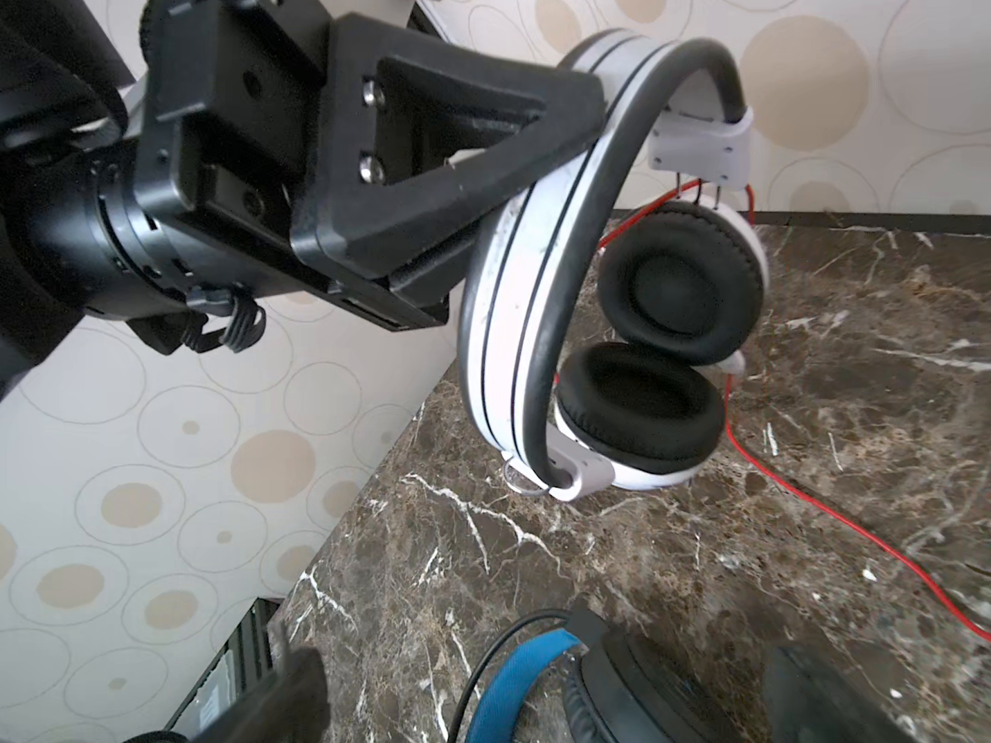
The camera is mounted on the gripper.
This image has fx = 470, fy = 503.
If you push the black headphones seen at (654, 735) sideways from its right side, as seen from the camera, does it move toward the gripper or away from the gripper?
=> toward the gripper
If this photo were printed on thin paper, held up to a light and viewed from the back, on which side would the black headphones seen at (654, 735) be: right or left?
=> left
